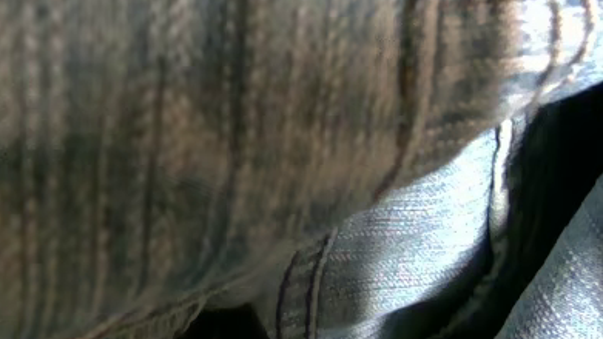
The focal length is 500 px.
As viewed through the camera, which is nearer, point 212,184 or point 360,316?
point 212,184

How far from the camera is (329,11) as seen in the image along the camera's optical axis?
0.062 meters

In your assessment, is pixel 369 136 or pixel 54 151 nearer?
pixel 54 151

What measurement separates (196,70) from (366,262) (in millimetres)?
64

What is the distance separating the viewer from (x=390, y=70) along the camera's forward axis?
0.070 m

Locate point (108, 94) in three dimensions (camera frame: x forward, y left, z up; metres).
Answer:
(0.052, 0.021, 0.008)

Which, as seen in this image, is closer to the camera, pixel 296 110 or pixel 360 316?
pixel 296 110

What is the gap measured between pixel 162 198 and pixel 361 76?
0.100 feet

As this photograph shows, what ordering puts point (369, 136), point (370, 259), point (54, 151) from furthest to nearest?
point (370, 259) → point (369, 136) → point (54, 151)

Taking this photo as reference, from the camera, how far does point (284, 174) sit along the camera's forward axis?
0.068 m

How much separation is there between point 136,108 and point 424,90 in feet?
0.134

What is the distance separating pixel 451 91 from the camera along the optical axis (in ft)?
0.249

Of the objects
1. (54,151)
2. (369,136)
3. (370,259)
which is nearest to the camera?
(54,151)

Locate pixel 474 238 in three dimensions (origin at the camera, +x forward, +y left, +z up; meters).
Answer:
(0.119, -0.038, -0.015)

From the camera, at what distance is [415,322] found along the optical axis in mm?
125

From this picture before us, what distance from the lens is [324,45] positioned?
0.063m

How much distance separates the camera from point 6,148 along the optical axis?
4.8cm

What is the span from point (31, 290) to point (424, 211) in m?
0.077

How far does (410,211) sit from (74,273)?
0.069m

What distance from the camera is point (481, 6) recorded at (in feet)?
0.239

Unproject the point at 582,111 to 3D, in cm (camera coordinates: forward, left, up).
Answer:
(11.4, -5.8, 1.2)

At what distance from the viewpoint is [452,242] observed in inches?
4.54
